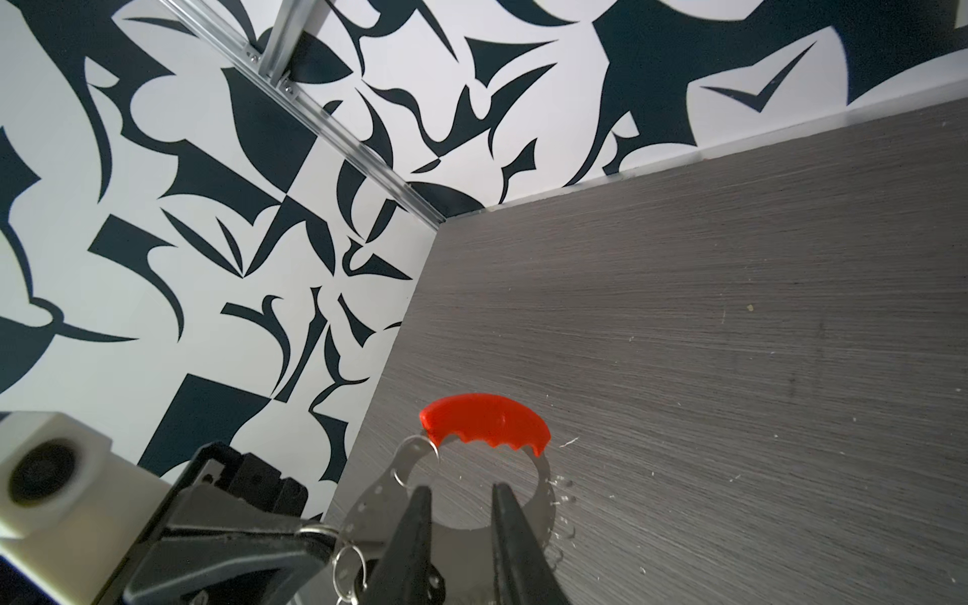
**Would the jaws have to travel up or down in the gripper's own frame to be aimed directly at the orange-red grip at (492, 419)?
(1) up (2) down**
2

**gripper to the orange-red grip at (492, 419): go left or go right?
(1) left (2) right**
2

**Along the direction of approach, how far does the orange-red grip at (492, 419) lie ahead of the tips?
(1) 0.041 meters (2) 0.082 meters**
2

